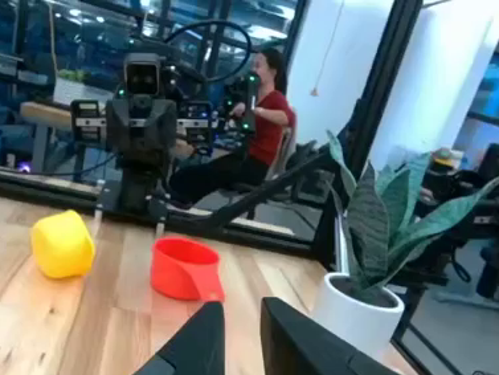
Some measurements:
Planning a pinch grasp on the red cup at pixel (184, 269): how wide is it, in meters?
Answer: 0.083
